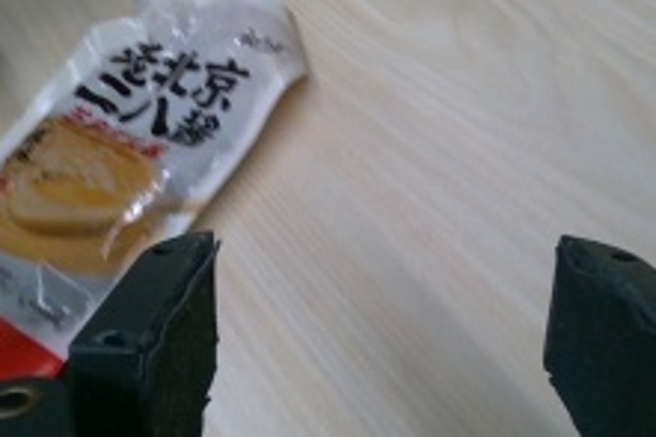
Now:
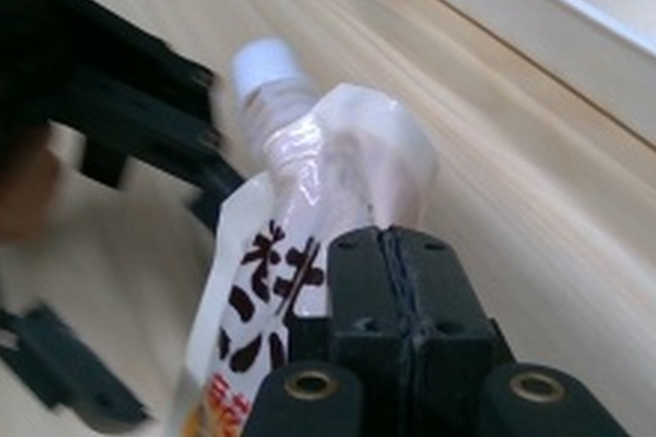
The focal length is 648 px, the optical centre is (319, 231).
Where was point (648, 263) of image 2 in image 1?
out of view
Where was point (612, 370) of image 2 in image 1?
[318, 54]
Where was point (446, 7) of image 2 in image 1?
out of view
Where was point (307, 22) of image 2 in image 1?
out of view
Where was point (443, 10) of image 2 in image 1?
out of view
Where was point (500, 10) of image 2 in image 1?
out of view
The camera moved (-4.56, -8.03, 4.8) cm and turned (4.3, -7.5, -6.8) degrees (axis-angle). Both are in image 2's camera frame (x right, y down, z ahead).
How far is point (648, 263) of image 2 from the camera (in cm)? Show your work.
Same point in image 1: out of view, so can't triangulate
Depth ≈ 19.0 cm
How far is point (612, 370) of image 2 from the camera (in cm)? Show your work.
Same point in image 1: (318, 54)
Lens distortion: small
Corrected for the turn = (318, 54) rotated by (-4.3, 7.5, 6.8) degrees = (420, 110)
Disparity in y = 110 − 370 = -260 px
Pixels from centre = 110 − 231 = -121 px
Depth = (focal length × move down − pixels from centre × move ahead) / disparity = (648 × (-8.03) − (-121) × 4.8) / (-260) = (-5203.44 − (-580.8)) / (-260) = -4622.64 / (-260) = 17.8 cm
